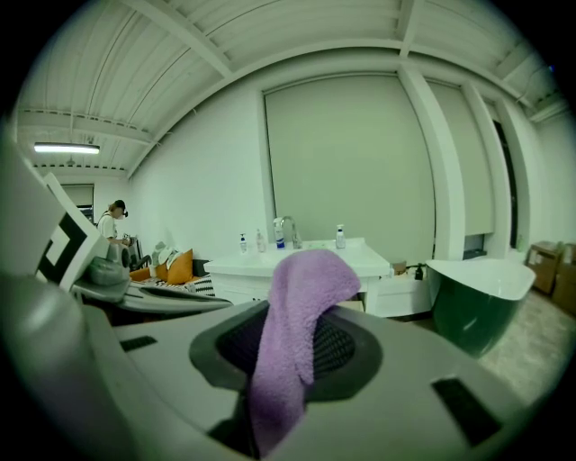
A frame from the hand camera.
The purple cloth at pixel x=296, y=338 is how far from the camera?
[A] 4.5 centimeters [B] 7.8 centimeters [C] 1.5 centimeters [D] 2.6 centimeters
[B] 7.8 centimeters
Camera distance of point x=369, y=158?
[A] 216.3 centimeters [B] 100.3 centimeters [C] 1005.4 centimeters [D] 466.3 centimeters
[B] 100.3 centimeters
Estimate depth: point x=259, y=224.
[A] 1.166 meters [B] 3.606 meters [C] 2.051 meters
[A] 1.166 meters
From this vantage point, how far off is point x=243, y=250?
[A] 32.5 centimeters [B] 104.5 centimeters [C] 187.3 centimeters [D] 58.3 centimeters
[B] 104.5 centimeters
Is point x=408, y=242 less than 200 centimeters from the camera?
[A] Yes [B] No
[A] Yes
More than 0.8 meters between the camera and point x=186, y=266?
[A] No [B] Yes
[B] Yes
